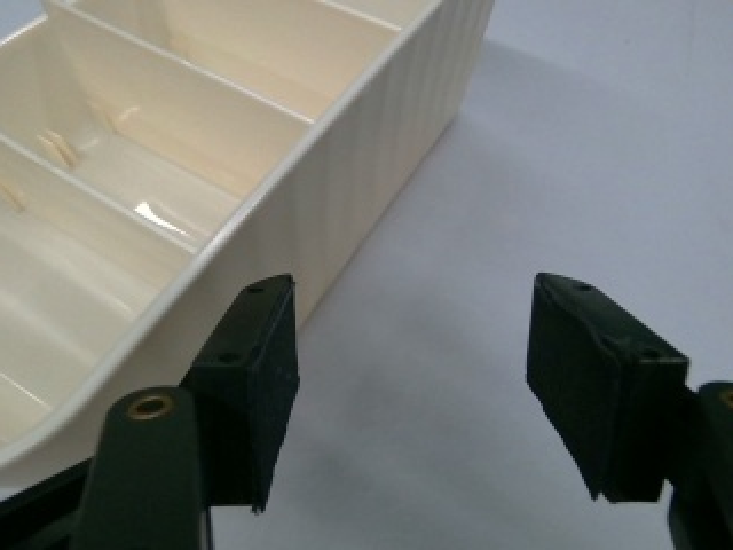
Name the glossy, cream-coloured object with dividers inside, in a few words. A plastic compartment tray
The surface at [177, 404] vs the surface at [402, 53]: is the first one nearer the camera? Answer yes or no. Yes
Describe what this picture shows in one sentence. A cream-coloured plastic tray with divided compartments sits on a pale surface, with two black gripper fingers in the foreground.
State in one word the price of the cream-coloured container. Unknown
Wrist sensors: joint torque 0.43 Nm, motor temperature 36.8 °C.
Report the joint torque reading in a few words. 0.43 Nm
